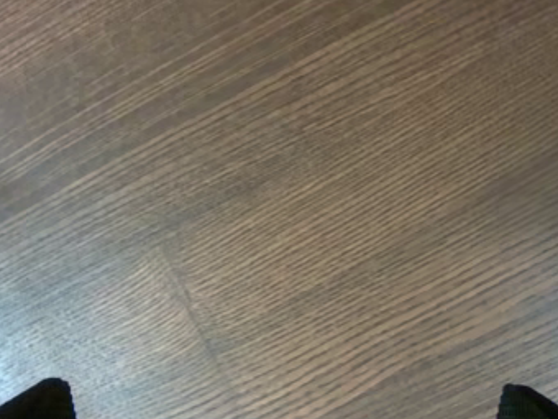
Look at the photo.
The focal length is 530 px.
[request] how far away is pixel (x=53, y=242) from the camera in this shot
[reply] 9.7 inches
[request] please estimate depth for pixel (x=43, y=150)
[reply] 9.7 inches
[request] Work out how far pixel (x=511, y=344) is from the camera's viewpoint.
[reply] 8.9 inches
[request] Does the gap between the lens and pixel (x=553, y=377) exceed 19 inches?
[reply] No
